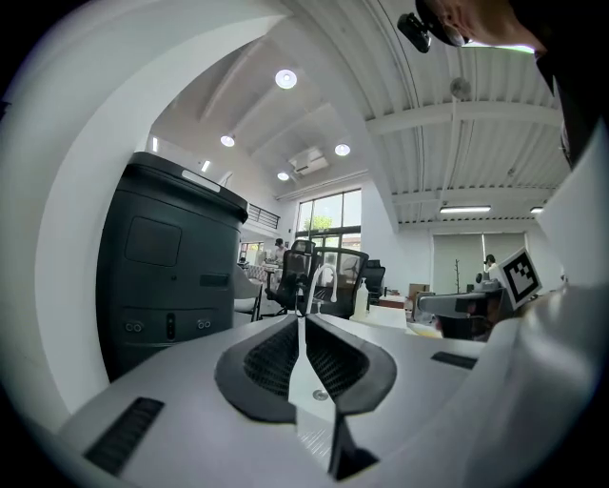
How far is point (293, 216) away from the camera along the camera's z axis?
23.836ft

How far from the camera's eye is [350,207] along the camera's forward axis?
567.1 cm

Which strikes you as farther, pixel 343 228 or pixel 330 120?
pixel 343 228

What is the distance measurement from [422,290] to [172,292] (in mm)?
5050

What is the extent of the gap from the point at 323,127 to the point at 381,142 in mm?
3569

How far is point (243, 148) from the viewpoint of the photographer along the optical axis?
18.105ft

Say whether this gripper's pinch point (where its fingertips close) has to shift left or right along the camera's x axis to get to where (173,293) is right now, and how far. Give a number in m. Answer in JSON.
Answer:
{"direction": "left", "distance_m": 0.390}

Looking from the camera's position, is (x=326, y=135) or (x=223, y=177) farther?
(x=223, y=177)

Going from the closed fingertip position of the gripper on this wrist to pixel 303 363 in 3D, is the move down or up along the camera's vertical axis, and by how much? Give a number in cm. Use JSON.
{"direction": "down", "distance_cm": 34.1}

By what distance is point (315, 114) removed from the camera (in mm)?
3656

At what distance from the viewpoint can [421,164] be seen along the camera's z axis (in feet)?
5.729

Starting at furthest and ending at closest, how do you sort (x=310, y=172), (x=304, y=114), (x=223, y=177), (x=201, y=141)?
(x=310, y=172) > (x=223, y=177) > (x=201, y=141) > (x=304, y=114)

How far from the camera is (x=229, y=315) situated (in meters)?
0.522

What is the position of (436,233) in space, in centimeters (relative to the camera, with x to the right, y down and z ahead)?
(409.6, -33.8, 345.5)

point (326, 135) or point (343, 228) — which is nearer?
point (326, 135)

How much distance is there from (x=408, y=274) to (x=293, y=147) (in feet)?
20.335

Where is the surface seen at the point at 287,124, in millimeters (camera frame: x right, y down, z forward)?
(-504, -4203, 4182)

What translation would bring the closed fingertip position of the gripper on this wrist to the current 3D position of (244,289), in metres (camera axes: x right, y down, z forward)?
(-0.439, 0.282, 0.889)

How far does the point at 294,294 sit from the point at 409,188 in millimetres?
2960

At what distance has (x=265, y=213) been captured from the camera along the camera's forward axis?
23.414ft

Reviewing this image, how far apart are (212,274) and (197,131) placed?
677.2 cm

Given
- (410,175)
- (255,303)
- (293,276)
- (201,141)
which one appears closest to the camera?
(255,303)

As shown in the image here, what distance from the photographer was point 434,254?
11.255 feet

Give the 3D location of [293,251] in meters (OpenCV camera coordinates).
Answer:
(-0.098, 0.080, 1.612)

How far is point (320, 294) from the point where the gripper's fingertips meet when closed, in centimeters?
109.7

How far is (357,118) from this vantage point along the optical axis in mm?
1174

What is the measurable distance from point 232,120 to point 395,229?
270.45 inches
